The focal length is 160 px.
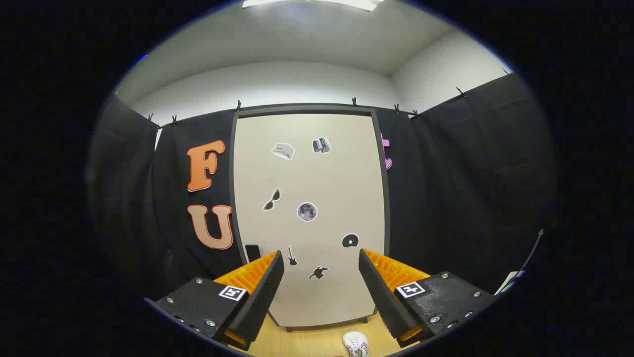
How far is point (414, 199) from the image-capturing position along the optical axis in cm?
100.6

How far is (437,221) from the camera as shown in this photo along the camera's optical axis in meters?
0.85

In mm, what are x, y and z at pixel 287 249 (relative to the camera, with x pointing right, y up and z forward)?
(-76, -167, 337)

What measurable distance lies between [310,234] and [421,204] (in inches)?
37.21

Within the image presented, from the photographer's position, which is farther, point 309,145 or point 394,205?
point 394,205

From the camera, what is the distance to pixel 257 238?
0.33 metres

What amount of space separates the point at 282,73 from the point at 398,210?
188.7 centimetres

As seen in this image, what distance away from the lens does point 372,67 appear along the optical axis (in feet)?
5.18

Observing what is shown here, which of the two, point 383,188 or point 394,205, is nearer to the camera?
point 383,188

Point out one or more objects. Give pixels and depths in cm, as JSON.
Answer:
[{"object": "closed shoe cabinet door", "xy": [309, 218], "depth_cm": 35.3}]

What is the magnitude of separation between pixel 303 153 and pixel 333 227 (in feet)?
0.68

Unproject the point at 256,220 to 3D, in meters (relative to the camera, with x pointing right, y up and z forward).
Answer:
(-0.143, -0.092, 0.336)

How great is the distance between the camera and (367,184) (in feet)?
1.25

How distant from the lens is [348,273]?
34.8 centimetres

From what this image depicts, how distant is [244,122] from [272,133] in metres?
0.09

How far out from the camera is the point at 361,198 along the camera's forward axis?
374mm

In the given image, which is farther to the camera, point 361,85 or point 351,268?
point 361,85

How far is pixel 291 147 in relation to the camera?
36.8 cm
